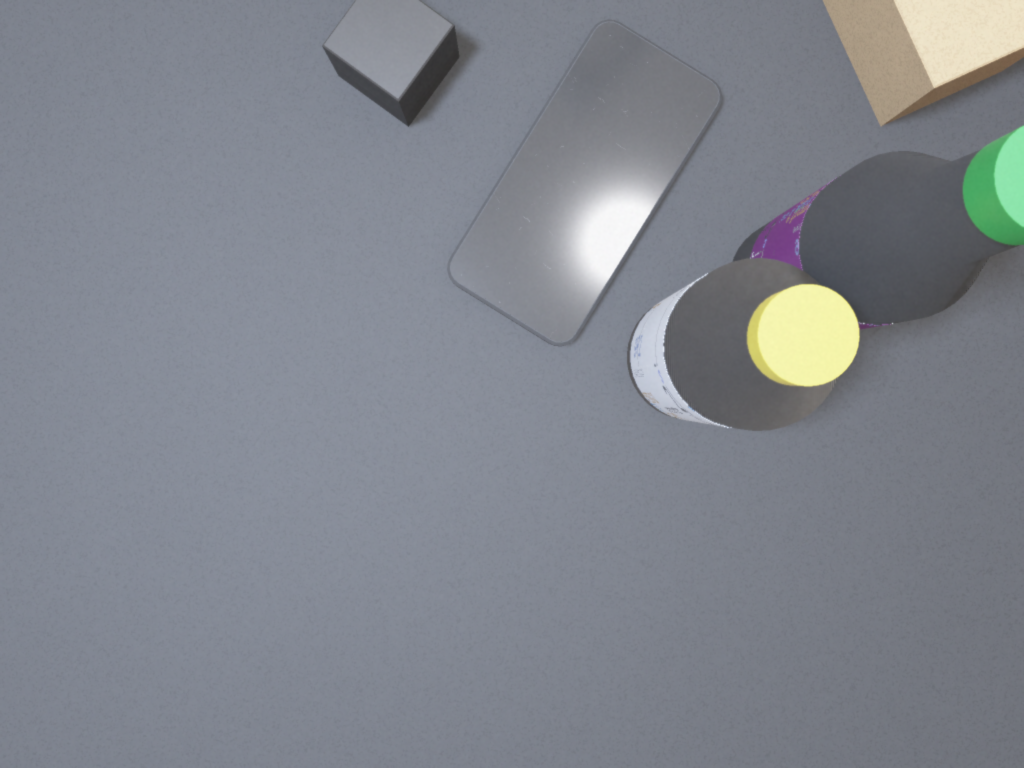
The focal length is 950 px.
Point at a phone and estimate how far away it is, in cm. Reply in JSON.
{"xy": [584, 182], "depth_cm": 46.6}
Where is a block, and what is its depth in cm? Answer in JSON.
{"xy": [393, 53], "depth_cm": 43.1}
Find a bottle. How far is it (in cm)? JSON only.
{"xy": [743, 347], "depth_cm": 30.5}
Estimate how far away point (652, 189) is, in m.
0.466
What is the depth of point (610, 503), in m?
0.473
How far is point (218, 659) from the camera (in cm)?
47.2
